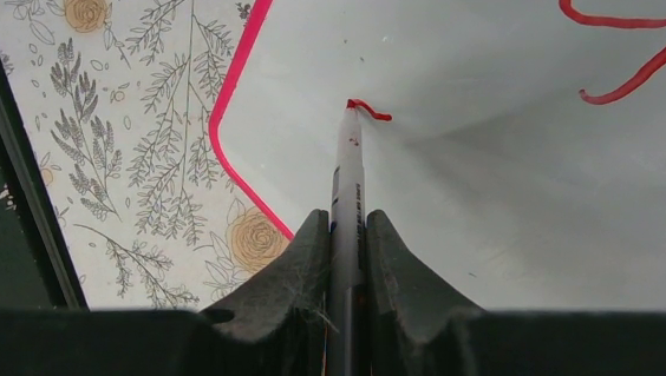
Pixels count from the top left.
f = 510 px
[INFO] the marker at (346, 179) vs the surface at (439, 309) closest: surface at (439, 309)
[INFO] the surface at (629, 107) camera distance (mm): 124
[INFO] the surface at (87, 121) behind the surface at (625, 139) (depth) (mm): 177
[INFO] the surface at (252, 175)/the surface at (176, 233) farther from lens: surface at (176, 233)
